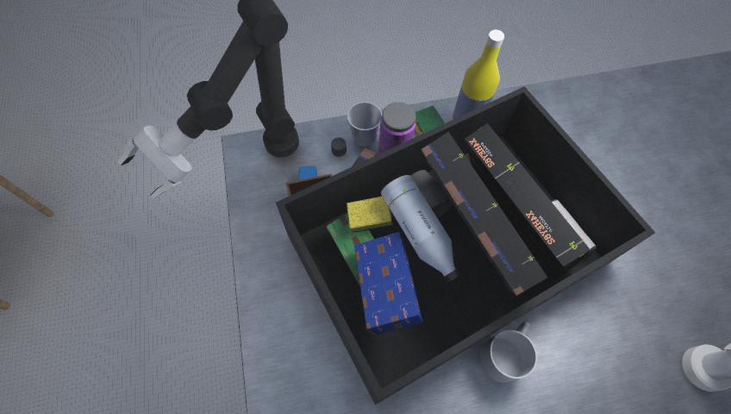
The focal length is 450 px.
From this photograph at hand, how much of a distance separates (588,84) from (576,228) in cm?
47.3

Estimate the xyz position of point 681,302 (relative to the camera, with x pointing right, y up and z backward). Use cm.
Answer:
(67.5, -20.3, -96.5)

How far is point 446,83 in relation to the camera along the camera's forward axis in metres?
2.17

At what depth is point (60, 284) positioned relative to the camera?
5.625 ft

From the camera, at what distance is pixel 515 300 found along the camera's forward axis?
37.77 inches

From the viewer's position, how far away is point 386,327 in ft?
2.57

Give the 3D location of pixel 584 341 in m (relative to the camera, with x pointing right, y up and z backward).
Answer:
(0.448, -0.277, -0.926)

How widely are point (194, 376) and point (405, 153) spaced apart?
116.2 cm

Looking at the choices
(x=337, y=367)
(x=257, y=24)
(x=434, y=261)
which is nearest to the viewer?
(x=257, y=24)

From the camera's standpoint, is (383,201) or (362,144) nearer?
(383,201)

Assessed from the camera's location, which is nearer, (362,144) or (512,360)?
(512,360)

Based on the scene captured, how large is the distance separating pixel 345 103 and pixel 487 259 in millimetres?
1310

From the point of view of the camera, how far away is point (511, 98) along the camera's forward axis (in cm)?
99.0

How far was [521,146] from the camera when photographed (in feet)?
3.57

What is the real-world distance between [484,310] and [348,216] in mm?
348

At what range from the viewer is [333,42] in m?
2.27

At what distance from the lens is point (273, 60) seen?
85.9 centimetres
